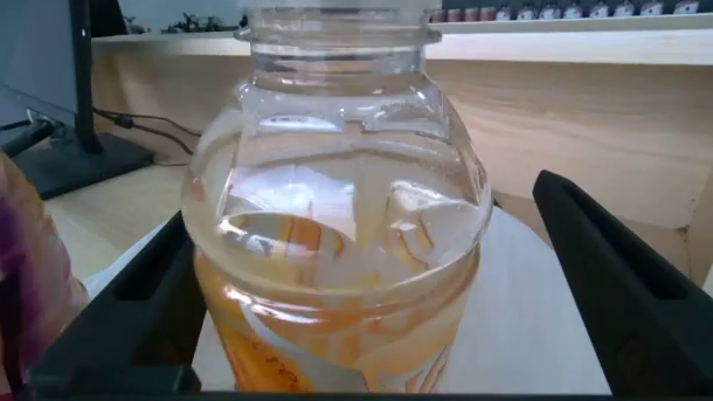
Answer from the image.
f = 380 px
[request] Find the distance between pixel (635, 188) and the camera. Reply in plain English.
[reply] That's 31.7 cm.
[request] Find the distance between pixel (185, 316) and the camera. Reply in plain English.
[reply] That's 8.4 cm.
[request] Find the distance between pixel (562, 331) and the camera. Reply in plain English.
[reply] That's 14.8 cm.
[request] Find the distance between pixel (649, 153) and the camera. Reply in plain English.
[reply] That's 29.9 cm.
